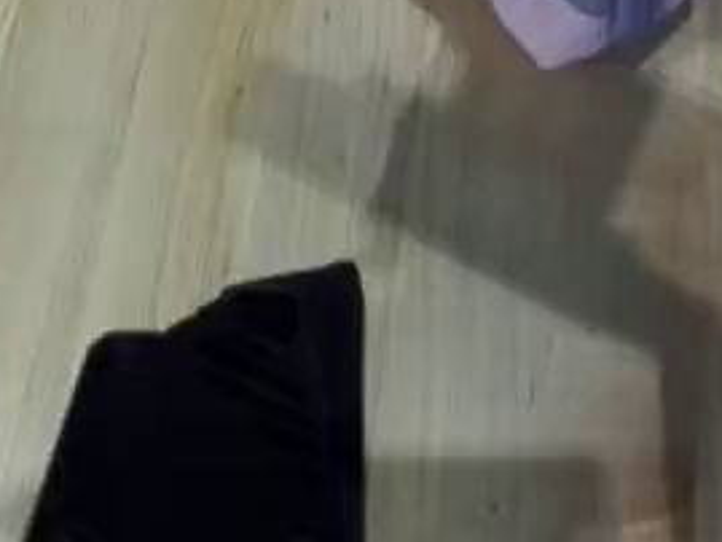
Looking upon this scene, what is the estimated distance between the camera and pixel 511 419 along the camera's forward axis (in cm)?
28.5

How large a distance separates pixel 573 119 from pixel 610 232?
39mm

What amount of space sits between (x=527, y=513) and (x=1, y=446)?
151 mm

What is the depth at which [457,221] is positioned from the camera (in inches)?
11.86

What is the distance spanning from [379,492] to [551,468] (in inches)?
1.94

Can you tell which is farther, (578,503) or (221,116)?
(221,116)

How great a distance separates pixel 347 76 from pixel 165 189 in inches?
2.72

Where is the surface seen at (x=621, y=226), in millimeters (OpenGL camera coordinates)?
(80, 14, -300)

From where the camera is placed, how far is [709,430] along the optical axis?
0.930 feet

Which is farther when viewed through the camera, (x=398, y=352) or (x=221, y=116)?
(x=221, y=116)

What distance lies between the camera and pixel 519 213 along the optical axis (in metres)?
0.302

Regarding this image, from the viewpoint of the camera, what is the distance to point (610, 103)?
1.021 feet

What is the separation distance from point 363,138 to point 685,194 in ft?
0.334

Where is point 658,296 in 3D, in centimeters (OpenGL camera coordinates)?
(8.9, -0.7, -29.4)

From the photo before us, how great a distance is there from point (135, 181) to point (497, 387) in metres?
0.128

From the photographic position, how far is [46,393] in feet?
0.946

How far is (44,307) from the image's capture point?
295 mm

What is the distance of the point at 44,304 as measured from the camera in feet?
0.970

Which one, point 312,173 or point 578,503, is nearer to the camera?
point 578,503

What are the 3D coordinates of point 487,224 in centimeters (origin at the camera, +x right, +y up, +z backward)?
(3.9, 1.5, -30.1)

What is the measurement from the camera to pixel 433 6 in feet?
1.054
